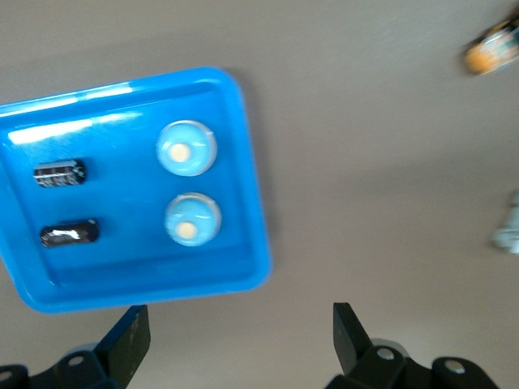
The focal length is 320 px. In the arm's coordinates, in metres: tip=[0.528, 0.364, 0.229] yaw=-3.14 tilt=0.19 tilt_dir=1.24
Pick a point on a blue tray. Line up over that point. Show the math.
Blue tray: pixel (107, 127)
Spot straight below the gripper: (260, 197)
Error right in the picture ≈ -0.178 m
Error up in the picture ≈ 0.076 m
Picture right, in the arm's axes = (cos(yaw), sin(yaw)) = (cos(-3.14), sin(-3.14)) = (-1.000, -0.002)
Picture up, in the arm's axes = (-sin(yaw), cos(yaw)) = (0.002, -1.000)
Move = error right × picture right + error up × picture up = -0.178 × (-1.000, -0.002) + 0.076 × (0.002, -1.000) = (0.178, -0.076) m
Goal = tip + move = (0.528, 0.364) + (0.178, -0.076) = (0.706, 0.288) m
Length of the move = √(0.178² + (-0.076)²) = 0.194 m
Lined up to begin with (within 0.02 m)? 0.194 ≥ 0.02, so no
